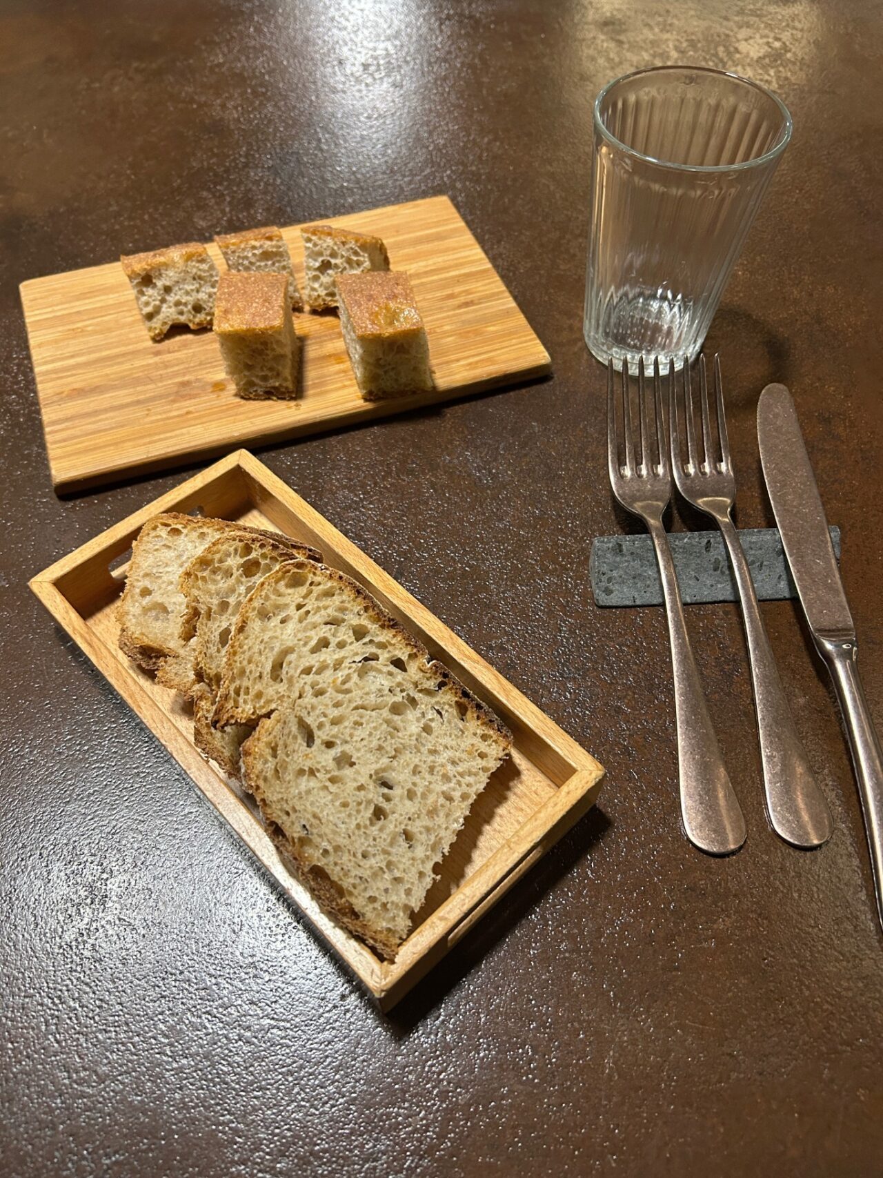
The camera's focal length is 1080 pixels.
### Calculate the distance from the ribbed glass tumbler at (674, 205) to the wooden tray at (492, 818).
0.245 m

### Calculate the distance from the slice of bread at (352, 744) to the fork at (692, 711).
0.120 m

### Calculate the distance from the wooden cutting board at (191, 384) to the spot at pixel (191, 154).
0.220 m

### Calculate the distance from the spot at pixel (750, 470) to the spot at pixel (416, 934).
0.244 m

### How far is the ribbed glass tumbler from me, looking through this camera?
0.420 m

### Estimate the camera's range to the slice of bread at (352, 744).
0.345 m

